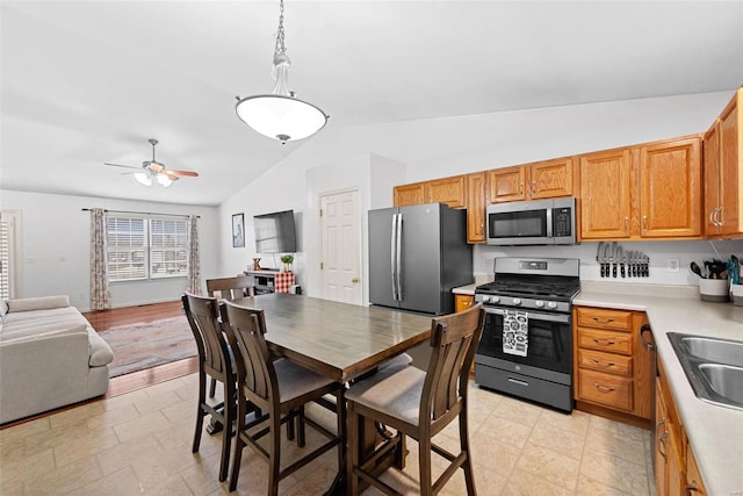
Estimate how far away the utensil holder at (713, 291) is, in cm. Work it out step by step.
Opposite edges: (698, 290), (729, 290)
Actual size ≈ 22.4 cm
Apparent size = 729 - 698 = 31 px
Focal length ≈ 310 px
Depth = focal length × actual size / apparent size = 310 × 22.4 / 31 = 224.0 cm
